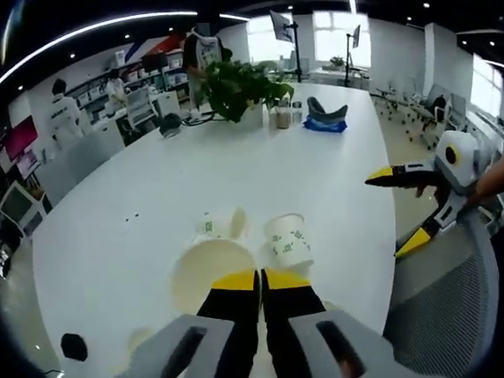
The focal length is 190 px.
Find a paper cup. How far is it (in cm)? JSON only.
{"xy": [285, 235], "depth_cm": 27.8}
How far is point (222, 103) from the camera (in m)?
0.678
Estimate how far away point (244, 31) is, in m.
4.271
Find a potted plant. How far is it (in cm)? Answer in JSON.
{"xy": [237, 87], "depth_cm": 59.8}
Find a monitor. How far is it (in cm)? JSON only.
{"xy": [281, 24], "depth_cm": 149.2}
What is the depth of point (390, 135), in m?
2.286
